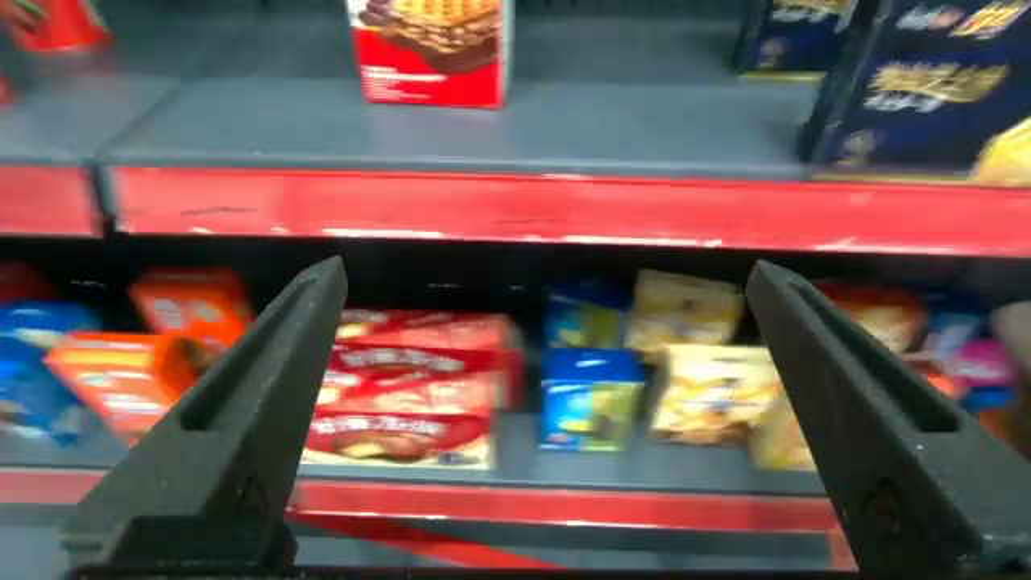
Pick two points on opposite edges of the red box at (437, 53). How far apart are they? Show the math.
Physical span ≈ 10.5 cm
Edge pixels: (356, 53), (509, 53)
Apparent span = 509 − 356 = 153 px
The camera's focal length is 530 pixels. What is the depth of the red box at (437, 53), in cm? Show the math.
Depth = focal length × physical span ÷ apparent span = 530 × 10.5 ÷ 153 = 36.4 cm
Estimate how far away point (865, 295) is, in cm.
63.9
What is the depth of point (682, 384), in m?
0.600
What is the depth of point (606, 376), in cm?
58.5
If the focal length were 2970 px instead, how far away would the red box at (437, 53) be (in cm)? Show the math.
Depth = focal length × physical span ÷ apparent span = 2970 × 10.5 ÷ 153 = 203.8 cm
